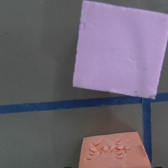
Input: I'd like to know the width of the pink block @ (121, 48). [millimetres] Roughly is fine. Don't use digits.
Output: Sixty-two millimetres
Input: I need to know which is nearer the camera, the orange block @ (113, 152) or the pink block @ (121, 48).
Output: The pink block
